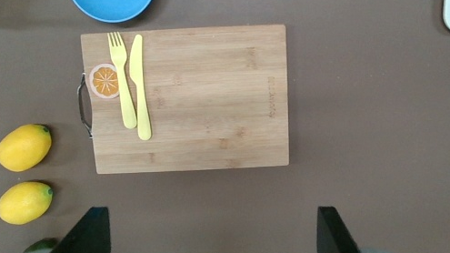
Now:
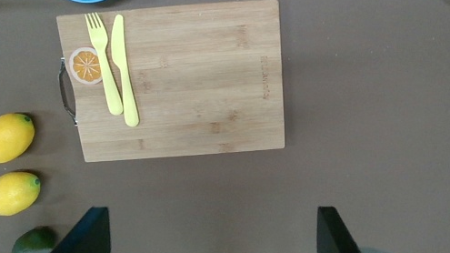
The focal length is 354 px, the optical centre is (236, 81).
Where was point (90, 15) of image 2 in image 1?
[112, 34]
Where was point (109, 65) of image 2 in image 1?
[126, 81]
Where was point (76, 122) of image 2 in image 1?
[92, 134]
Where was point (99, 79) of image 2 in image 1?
[116, 94]
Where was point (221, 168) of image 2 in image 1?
[227, 184]
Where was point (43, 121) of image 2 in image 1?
[60, 133]
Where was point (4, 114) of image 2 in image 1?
[24, 124]
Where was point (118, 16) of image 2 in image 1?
[138, 36]
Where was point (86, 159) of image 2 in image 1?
[98, 171]
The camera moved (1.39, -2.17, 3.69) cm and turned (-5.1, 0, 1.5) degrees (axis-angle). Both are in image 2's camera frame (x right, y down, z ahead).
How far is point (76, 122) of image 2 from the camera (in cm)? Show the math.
Same point in image 1: (92, 134)
Lens distortion: small
Corrected for the turn = (92, 134) rotated by (5.1, 0, -1.5) degrees = (94, 106)
Parallax in x = 94 − 76 = 18 px
Pixels from centre = 94 − 236 = -142 px
Depth = (focal length × move right − pixels from centre × move ahead) ÷ parallax = (354 × 1.39 − (-142) × 3.69) ÷ 18 = (492.06 − (-523.98)) ÷ 18 = 1016.04 ÷ 18 = 56.4 cm
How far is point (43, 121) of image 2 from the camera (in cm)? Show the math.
Same point in image 1: (60, 133)
Lens distortion: small
Corrected for the turn = (60, 133) rotated by (5.1, 0, -1.5) degrees = (63, 106)
Parallax in x = 63 − 43 = 20 px
Pixels from centre = 63 − 236 = -173 px
Depth = (focal length × move right − pixels from centre × move ahead) ÷ parallax = (354 × 1.39 − (-173) × 3.69) ÷ 20 = (492.06 − (-638.37)) ÷ 20 = 1130.43 ÷ 20 = 56.5 cm
